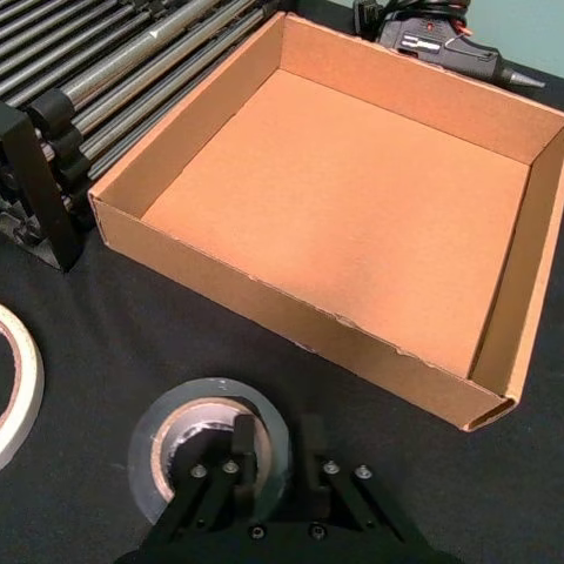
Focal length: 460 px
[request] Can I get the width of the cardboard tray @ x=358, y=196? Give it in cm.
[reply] 20.1 cm
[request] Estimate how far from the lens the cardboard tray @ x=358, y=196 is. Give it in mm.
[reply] 275 mm
